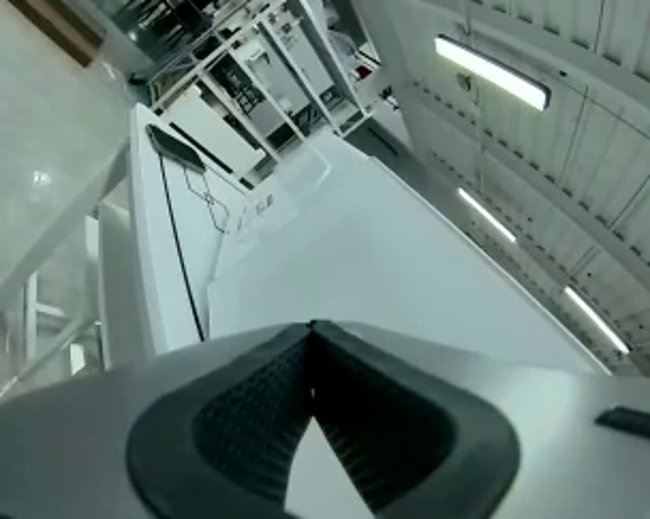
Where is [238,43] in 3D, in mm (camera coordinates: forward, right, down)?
(2373, -773, -1894)

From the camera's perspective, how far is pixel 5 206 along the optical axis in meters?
0.89

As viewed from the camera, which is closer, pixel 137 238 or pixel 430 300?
pixel 430 300

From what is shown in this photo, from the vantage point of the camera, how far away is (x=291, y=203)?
1.245ft

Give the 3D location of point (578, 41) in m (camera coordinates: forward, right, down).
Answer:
(1.529, 1.748, -1.318)

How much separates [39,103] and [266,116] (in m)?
2.27

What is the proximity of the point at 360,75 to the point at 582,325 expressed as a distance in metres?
4.58

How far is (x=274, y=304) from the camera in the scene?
0.937ft

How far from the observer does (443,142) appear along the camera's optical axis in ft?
13.49

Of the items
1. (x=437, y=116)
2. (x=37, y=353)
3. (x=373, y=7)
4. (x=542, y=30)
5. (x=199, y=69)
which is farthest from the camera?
(x=437, y=116)

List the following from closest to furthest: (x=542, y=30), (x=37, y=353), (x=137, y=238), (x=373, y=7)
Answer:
1. (x=137, y=238)
2. (x=37, y=353)
3. (x=542, y=30)
4. (x=373, y=7)

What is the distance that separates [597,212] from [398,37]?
291.4 centimetres

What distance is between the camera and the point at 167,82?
8.692ft

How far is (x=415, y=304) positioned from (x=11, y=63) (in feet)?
7.66

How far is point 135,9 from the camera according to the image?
2.63m

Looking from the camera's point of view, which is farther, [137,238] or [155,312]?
[137,238]

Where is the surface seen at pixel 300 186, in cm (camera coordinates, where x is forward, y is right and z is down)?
(40.9, -3.2, -9.3)

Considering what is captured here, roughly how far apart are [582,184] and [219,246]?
11.095ft

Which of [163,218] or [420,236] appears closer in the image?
[420,236]

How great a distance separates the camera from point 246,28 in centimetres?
225.2

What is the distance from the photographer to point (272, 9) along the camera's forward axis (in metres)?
2.19

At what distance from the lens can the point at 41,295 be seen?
85.4 cm

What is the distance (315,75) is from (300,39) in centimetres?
47.0
